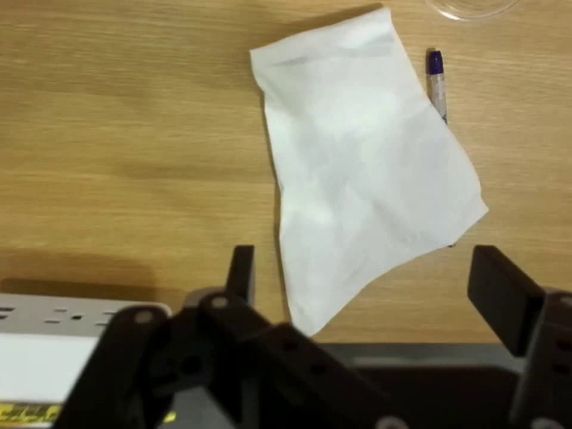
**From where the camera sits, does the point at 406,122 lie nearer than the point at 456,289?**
Yes

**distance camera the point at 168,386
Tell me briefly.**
About 11.3 centimeters from the camera.

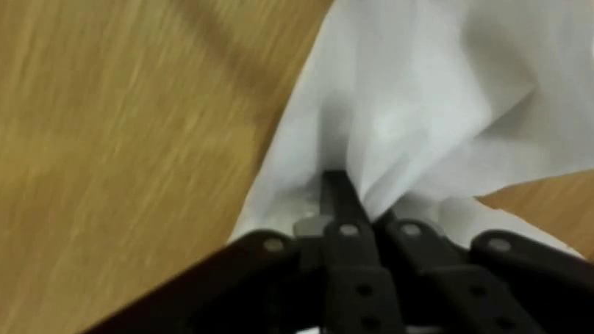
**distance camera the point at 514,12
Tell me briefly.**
About 14.3 centimeters from the camera.

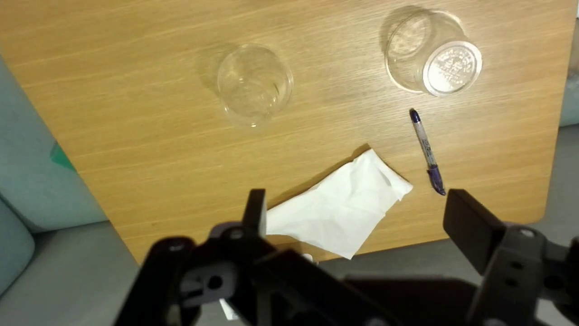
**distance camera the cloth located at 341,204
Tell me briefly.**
About 48.6 centimeters from the camera.

